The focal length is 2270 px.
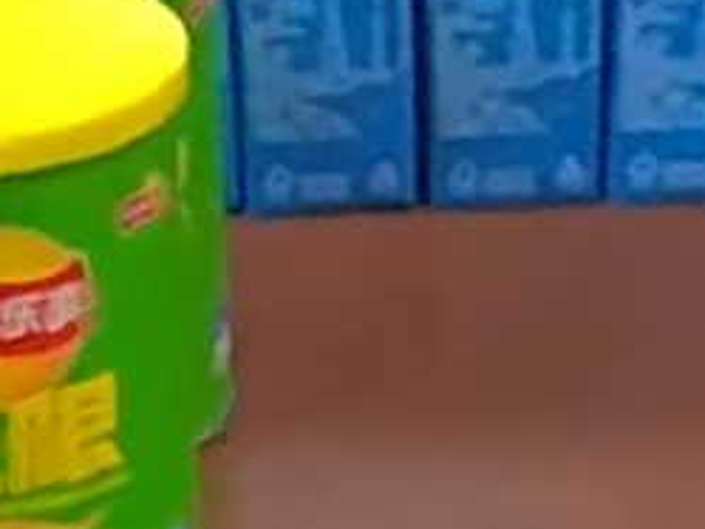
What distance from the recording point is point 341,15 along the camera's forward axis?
53.8 centimetres

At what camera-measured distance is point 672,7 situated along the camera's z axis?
54.3 cm

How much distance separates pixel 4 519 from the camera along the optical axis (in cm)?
35.0

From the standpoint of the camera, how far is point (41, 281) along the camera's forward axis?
33.6 cm

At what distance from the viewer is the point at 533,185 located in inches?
21.93

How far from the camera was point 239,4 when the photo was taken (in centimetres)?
53.6

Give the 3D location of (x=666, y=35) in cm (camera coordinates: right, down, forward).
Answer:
(7.4, -5.4, 54.6)

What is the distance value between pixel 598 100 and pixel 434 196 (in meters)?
0.045

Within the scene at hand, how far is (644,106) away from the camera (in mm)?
553

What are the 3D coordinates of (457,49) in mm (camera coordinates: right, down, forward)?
(24, -51, 543)

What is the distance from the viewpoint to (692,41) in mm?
547

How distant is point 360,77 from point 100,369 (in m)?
0.208

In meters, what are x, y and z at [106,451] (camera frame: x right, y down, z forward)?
(-0.039, 0.029, 0.354)

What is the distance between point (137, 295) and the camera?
35.3cm
